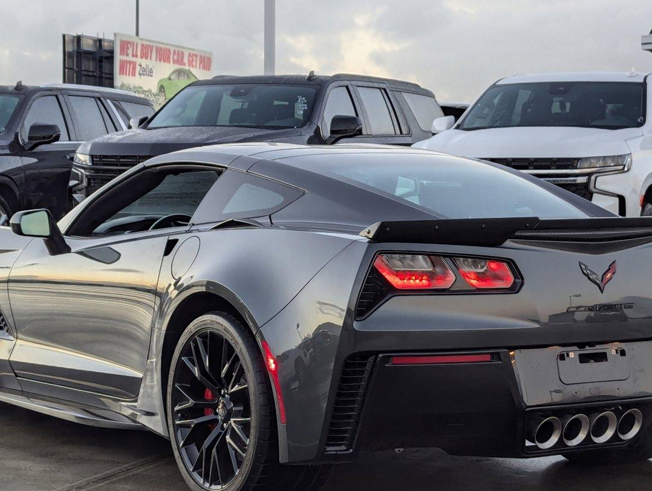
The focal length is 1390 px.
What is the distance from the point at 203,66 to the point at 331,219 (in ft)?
157

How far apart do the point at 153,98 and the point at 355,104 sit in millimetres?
33860

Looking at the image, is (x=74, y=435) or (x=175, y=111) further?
(x=175, y=111)

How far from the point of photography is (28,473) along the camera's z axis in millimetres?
5620

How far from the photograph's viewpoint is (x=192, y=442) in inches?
205

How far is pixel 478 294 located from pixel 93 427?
267cm

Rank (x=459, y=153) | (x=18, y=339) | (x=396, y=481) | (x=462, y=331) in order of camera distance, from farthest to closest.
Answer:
(x=459, y=153) → (x=18, y=339) → (x=396, y=481) → (x=462, y=331)

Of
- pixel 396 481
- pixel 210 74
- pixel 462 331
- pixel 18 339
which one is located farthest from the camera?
pixel 210 74

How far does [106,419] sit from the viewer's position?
18.9ft

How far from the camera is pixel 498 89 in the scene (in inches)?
561

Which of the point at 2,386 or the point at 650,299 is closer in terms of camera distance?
the point at 650,299

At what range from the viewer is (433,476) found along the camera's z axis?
554cm

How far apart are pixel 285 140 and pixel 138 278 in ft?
24.4

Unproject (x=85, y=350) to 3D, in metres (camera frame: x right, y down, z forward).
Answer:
(-1.03, 0.45, 5.93)

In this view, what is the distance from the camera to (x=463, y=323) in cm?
458

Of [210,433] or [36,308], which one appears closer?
[210,433]

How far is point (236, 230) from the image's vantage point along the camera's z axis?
205 inches

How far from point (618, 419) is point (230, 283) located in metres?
1.45

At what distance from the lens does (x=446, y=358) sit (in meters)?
4.57

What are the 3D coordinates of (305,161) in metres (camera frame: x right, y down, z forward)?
(-0.08, -0.33, 5.55)

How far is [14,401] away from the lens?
254 inches

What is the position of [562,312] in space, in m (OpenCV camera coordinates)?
(0.80, 0.23, 4.71)

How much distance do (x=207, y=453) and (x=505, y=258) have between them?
1.34 m
